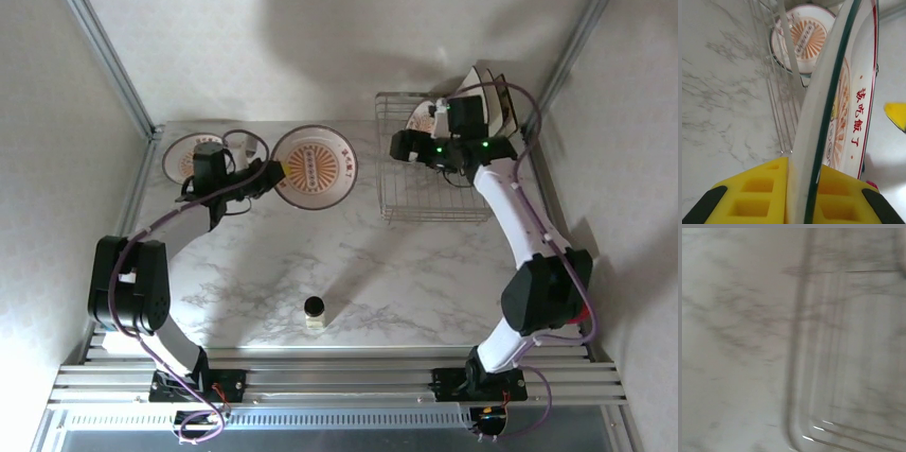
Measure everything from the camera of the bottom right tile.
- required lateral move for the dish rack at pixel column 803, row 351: Right
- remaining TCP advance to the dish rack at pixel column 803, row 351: 9.2 inches
